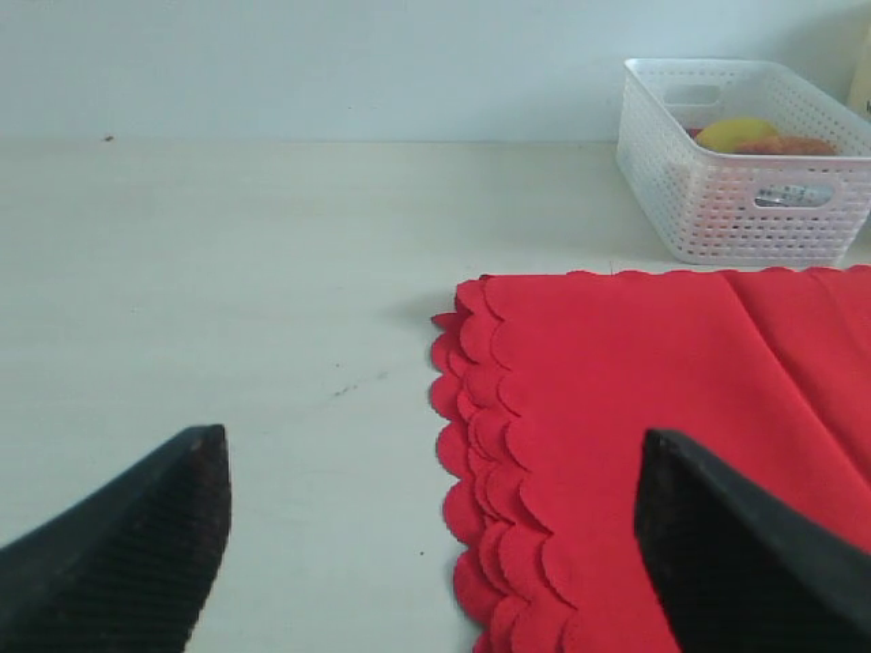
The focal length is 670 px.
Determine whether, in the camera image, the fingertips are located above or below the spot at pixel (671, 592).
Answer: above
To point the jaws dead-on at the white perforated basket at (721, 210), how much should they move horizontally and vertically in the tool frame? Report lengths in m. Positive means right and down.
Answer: (0.195, 0.034)
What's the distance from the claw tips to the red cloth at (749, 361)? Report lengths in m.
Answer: 0.321
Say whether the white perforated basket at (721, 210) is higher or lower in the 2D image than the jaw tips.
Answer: higher
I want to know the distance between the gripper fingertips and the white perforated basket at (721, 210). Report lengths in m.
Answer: 0.401
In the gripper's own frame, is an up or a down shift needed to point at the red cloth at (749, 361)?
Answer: down
